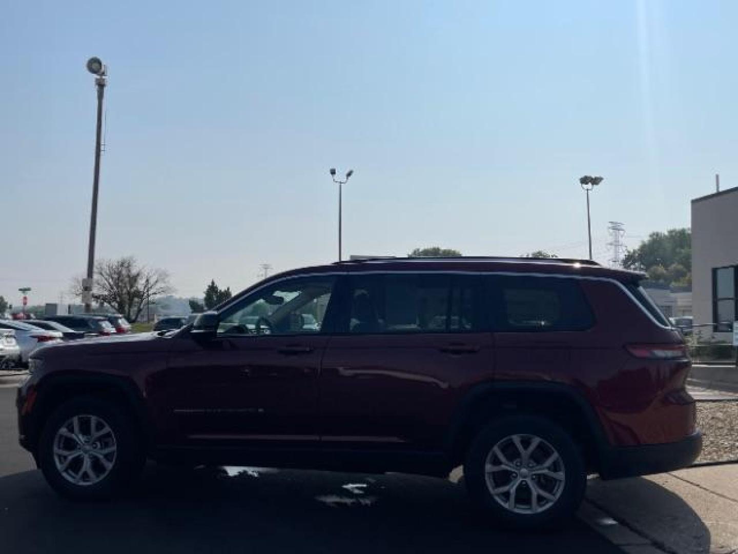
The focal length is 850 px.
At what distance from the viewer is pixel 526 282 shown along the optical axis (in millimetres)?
6754

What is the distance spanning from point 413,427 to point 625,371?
1655 mm

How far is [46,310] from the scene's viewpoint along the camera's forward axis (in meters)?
61.1

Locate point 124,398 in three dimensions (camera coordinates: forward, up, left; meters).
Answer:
(7.23, -1.03, 2.08)

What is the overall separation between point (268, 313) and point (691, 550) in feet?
12.1

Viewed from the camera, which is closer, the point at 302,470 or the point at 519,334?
the point at 519,334

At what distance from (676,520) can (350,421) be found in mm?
2680

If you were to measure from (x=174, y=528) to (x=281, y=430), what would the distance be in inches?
42.9

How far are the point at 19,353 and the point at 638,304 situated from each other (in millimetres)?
17782

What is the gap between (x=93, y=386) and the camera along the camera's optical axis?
7262 millimetres

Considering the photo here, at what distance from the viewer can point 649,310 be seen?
21.9 ft

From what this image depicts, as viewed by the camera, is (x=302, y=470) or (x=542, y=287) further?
(x=302, y=470)

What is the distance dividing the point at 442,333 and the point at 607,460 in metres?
1.56

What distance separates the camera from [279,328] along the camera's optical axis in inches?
277

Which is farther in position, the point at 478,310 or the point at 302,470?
the point at 302,470

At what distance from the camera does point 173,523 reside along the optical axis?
259 inches

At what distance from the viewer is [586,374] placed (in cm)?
639

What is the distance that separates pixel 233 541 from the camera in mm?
6145

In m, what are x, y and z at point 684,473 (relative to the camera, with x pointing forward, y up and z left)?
(8.34, -1.92, -3.10)

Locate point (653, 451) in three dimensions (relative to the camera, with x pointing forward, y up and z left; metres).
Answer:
(6.38, -1.31, -2.13)

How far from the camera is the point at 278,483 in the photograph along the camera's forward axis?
812 cm
